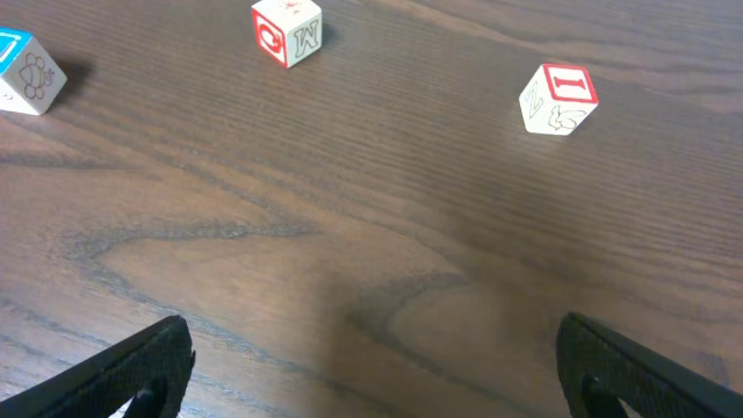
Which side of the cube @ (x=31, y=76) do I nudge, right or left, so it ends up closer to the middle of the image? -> left
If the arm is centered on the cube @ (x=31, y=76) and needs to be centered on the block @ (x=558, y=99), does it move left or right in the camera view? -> right
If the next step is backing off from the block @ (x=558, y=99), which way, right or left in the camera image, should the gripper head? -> left
